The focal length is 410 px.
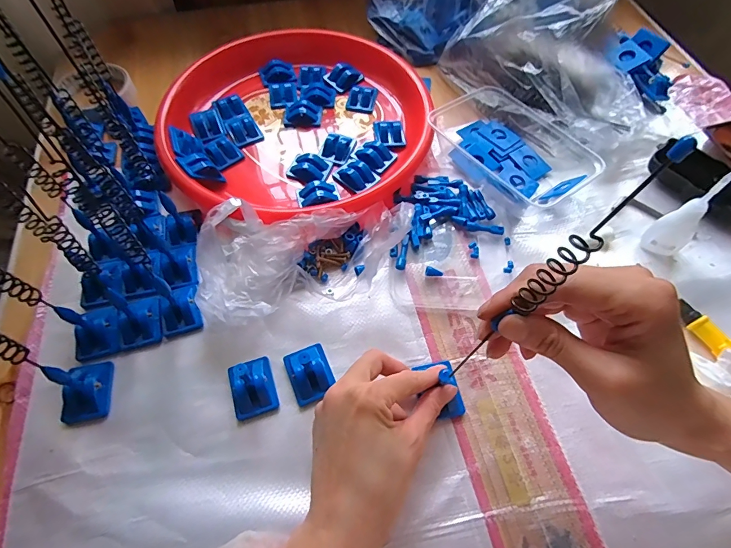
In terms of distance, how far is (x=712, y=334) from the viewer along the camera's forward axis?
0.34 meters

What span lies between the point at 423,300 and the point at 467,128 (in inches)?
9.06

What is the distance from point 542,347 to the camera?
0.692 ft

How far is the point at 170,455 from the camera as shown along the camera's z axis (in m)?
0.30

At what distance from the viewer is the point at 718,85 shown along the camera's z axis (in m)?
0.52

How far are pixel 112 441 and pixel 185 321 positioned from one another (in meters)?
0.10

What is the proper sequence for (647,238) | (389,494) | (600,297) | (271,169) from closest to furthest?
(600,297) → (389,494) → (647,238) → (271,169)

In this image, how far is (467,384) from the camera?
33.5 centimetres

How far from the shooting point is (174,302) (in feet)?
1.15

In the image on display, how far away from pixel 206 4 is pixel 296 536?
0.72 metres

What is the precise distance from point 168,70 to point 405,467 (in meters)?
0.58

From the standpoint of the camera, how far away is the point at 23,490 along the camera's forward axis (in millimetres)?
292

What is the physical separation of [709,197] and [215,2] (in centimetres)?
69.5

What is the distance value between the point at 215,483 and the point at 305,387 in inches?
3.63

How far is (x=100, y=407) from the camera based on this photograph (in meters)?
0.32

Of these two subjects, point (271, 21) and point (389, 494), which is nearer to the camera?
point (389, 494)

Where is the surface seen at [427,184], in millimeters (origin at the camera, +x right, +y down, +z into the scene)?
(66, -96, 431)

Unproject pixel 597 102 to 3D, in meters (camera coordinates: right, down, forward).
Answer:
(0.271, -0.200, 0.475)

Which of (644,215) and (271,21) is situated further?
(271,21)

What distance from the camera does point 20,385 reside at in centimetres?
32.9

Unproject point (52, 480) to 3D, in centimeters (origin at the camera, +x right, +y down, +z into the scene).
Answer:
(-22.8, 15.0, 29.5)

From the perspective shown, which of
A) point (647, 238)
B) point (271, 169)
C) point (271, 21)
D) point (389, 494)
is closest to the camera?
point (389, 494)

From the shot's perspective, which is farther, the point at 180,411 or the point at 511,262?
the point at 511,262
